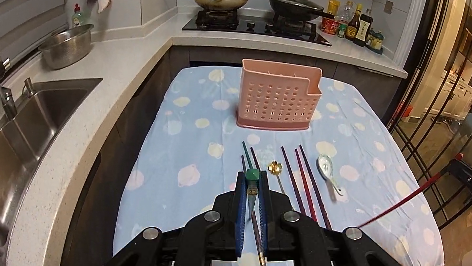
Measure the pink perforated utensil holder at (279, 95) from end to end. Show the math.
Actual size ≈ 15.8 cm
Endpoints: (276, 130), (283, 63)
Apparent size = √((283 − 276)² + (130 − 63)²) = 67 px
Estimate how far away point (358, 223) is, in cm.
31.2
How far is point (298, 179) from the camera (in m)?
0.380
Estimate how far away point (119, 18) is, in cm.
66.5
